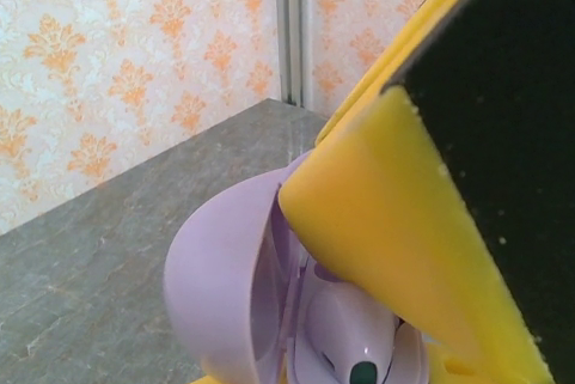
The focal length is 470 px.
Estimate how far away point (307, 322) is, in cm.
6.6
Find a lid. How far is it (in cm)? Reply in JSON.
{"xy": [231, 269], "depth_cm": 5.9}
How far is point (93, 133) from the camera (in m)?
0.519
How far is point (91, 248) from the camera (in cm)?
45.6
